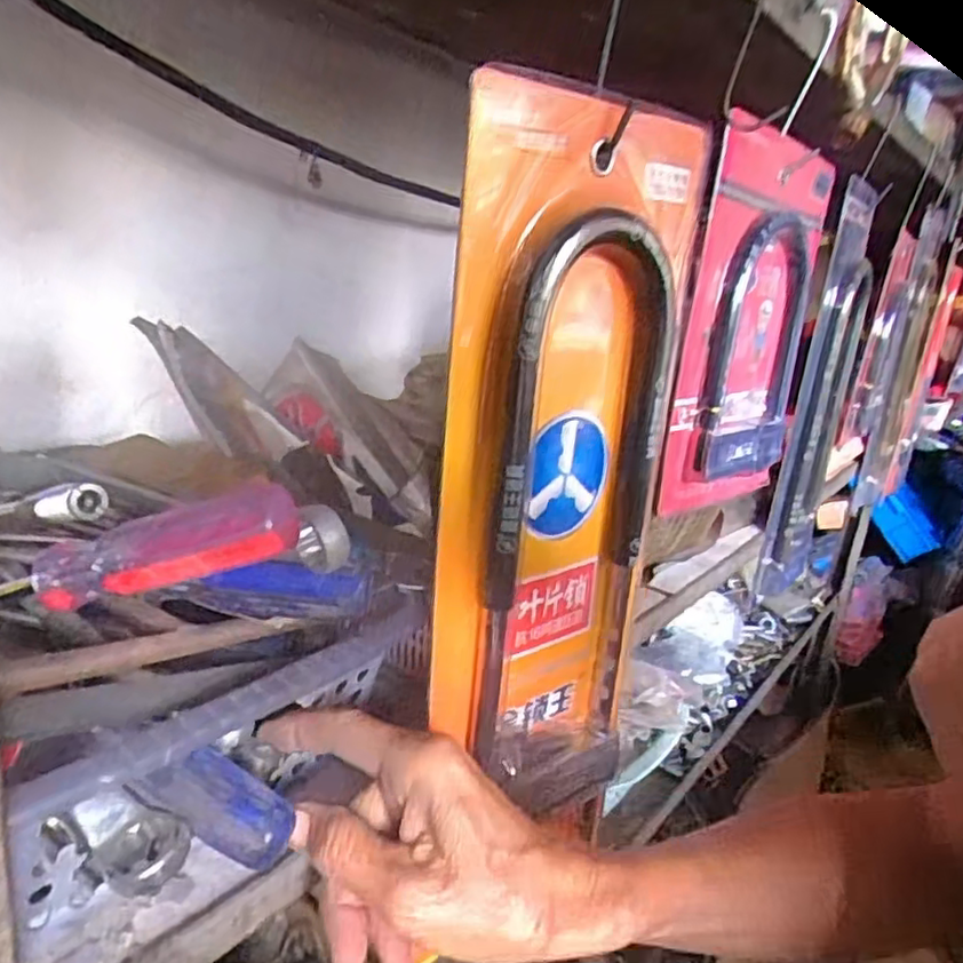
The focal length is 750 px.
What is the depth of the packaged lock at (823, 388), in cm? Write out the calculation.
Edge pixels: (870, 186), (774, 597)
Actual size ≈ 42.7 cm
Apparent size = √((870 - 774)² + (597 - 186)²) = 422 px
Depth = focal length · actual size / apparent size = 750 · 42.7 / 422 = 75.9 cm
